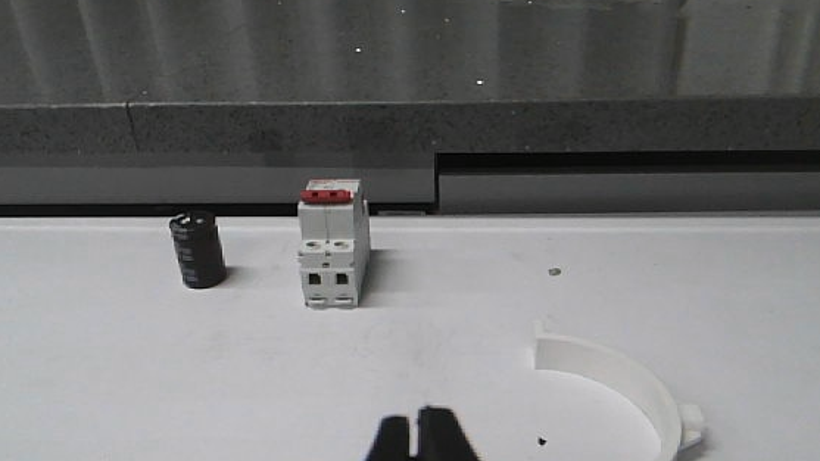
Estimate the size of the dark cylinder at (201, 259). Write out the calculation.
Actual size ~ 5.1 cm
Edges: (189, 213), (208, 285)
Size in the image = sqrt((208 - 189)**2 + (285 - 213)**2) = 74 px
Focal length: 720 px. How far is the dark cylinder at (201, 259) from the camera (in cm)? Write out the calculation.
Depth = focal length * actual size / size in the image = 720 * 5.1 / 74 = 49.6 cm
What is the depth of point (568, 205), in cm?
57.5
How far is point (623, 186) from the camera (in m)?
0.563
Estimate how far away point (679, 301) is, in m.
0.462
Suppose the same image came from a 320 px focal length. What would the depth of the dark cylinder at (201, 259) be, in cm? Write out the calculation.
Depth = focal length * actual size / size in the image = 320 * 5.1 / 74 = 22.1 cm
